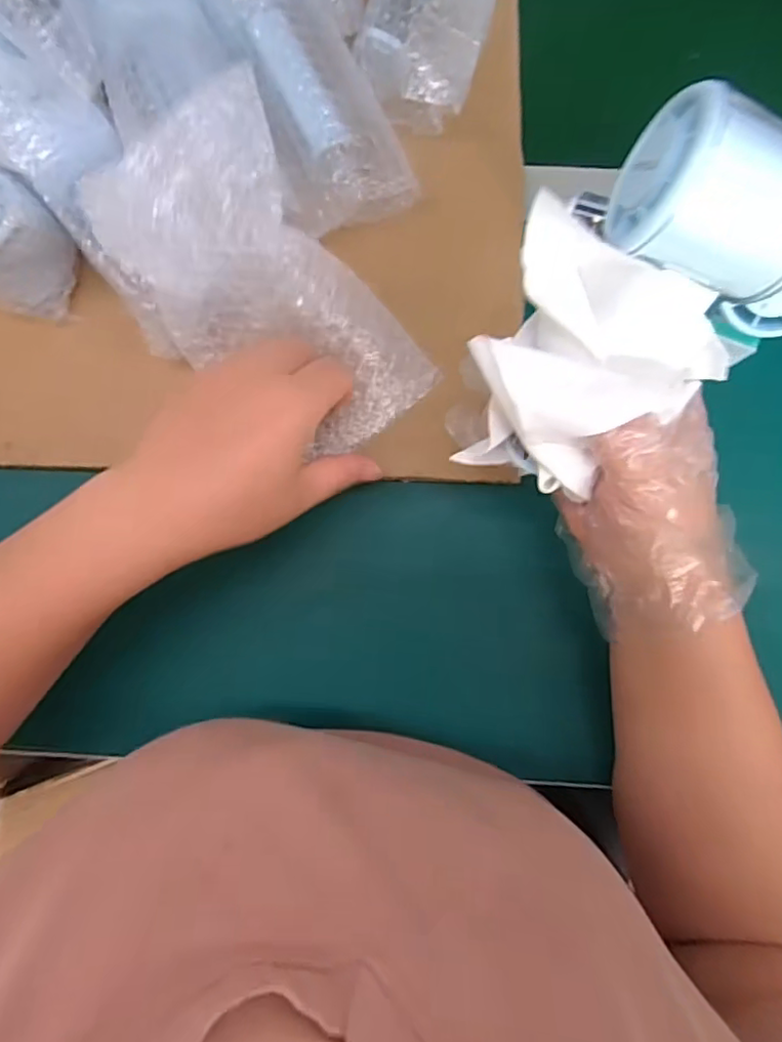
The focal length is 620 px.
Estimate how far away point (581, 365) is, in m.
0.208
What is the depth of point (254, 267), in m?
0.321
